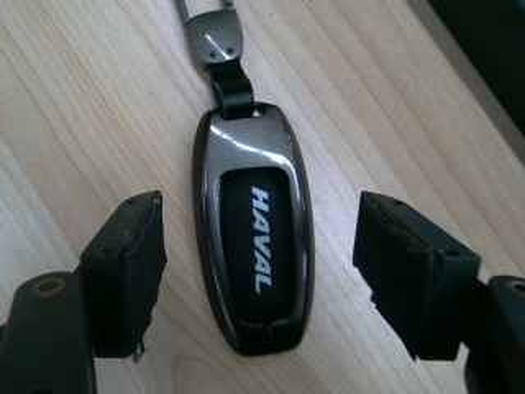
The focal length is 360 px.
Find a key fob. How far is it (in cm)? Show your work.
Location: (255, 235)
Edges: (242, 119), (268, 352)
Size in pixels = sqrt((268 - 242)^2 + (352 - 119)^2) = 234 px
Actual size: about 8.1 cm
Distance from the camera = focal length * actual size / size in pixels = 360 * 8.1 / 234 = 12.5 cm
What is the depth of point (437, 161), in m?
0.146
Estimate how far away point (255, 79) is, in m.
0.143
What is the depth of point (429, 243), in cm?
7.1
